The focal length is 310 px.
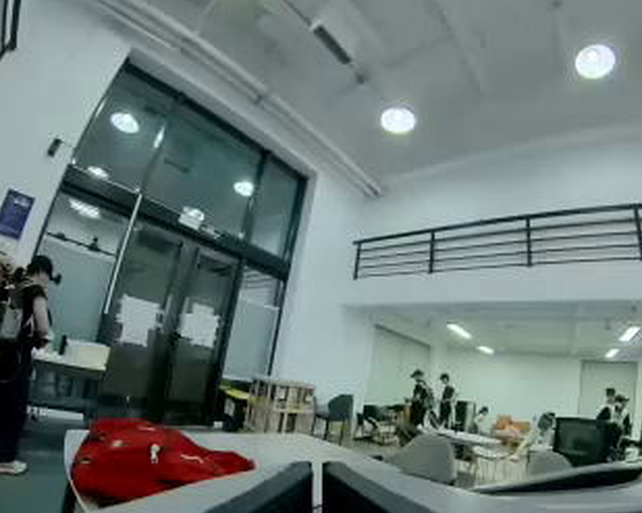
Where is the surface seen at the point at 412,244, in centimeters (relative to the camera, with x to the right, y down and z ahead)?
(155.4, -23.5, 530.5)

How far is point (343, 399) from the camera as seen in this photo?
416.0cm

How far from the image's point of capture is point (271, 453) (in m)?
1.042

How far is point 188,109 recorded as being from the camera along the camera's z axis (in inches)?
168.71

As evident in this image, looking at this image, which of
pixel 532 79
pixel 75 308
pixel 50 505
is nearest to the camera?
pixel 50 505

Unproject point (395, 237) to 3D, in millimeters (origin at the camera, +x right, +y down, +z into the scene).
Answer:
(1315, -347, 5527)

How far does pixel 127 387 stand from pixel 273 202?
11.667ft

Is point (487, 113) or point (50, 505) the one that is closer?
point (50, 505)

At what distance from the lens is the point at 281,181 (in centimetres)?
547.3

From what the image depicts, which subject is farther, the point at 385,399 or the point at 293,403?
the point at 385,399

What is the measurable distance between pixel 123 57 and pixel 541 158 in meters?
6.023

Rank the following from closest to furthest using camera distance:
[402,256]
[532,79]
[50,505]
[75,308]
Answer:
[50,505] < [75,308] < [532,79] < [402,256]

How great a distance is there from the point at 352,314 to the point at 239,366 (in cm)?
234.1

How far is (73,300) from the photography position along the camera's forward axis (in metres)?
2.875

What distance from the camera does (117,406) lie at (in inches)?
117.26

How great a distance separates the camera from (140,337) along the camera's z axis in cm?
334.1

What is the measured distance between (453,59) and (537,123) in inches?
67.88

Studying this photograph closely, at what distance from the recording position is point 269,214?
5.162m

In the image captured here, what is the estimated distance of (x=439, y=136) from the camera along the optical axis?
5.215 metres

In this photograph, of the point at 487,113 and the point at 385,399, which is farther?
the point at 385,399

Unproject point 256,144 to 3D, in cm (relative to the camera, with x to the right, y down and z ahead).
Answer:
(-104.6, -187.4, 512.6)

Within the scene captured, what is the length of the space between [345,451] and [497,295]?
3613 millimetres

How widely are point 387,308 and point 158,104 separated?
473.6 centimetres
